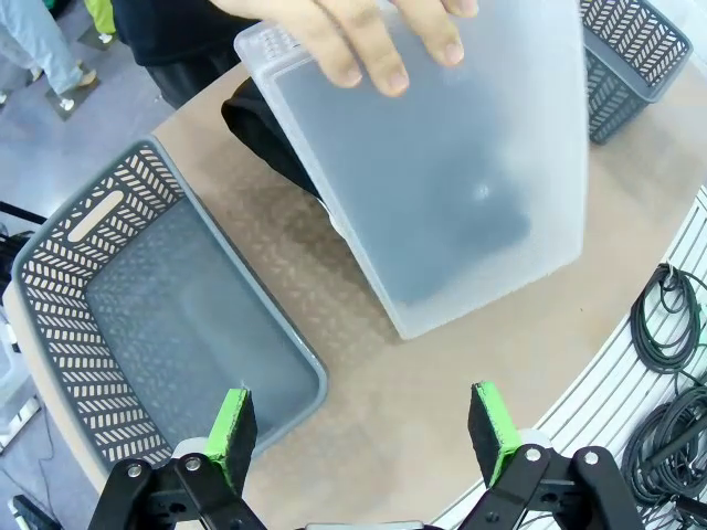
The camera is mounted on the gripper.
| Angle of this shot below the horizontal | 76 deg |
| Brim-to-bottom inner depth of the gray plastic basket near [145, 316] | 123mm |
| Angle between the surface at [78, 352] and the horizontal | 88 deg |
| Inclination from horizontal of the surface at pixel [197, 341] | 0 deg |
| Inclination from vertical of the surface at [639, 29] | 1 deg |
